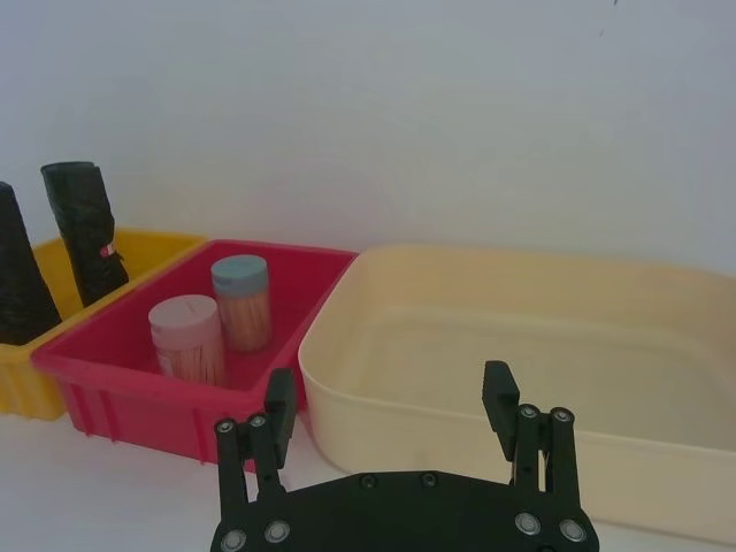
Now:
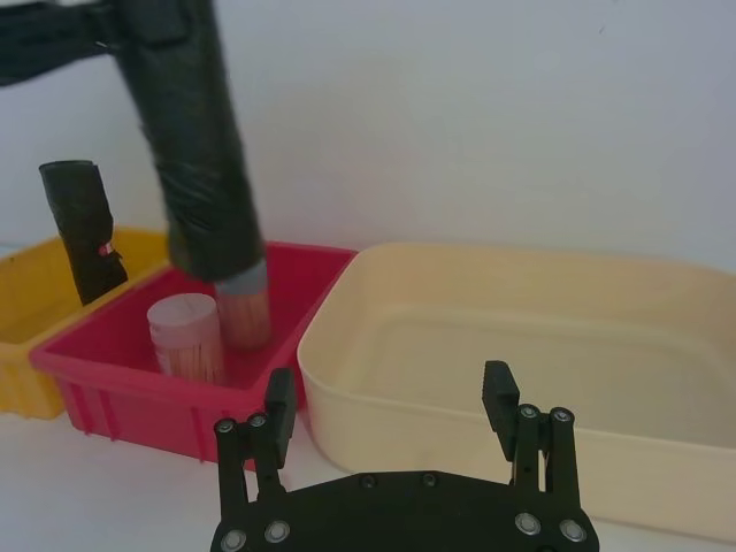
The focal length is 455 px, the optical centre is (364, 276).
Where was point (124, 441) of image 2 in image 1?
[125, 442]
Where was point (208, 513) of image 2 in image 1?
[208, 514]
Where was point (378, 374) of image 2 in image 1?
[379, 375]
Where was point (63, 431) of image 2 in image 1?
[65, 433]
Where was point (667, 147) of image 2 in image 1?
[667, 149]
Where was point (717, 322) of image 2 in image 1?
[716, 324]
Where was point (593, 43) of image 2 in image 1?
[593, 45]
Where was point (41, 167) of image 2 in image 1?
[43, 168]
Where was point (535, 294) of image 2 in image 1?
[535, 296]
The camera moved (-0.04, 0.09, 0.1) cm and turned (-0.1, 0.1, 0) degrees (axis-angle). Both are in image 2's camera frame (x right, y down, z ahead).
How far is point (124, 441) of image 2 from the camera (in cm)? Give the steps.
In image 1: (125, 442)
Lens distortion: small
Corrected for the turn = (125, 442) rotated by (0.1, -0.1, 0) degrees = (124, 441)
Shift in x = 124 − 124 = 0 px, too small to triangulate
Depth ≈ 30.5 cm
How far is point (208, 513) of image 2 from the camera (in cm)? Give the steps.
In image 1: (208, 514)
Lens distortion: small
Corrected for the turn = (208, 514) rotated by (0.1, -0.1, 0) degrees = (207, 513)
Shift in x = 207 − 208 = -1 px, too small to triangulate
Depth ≈ 26.0 cm
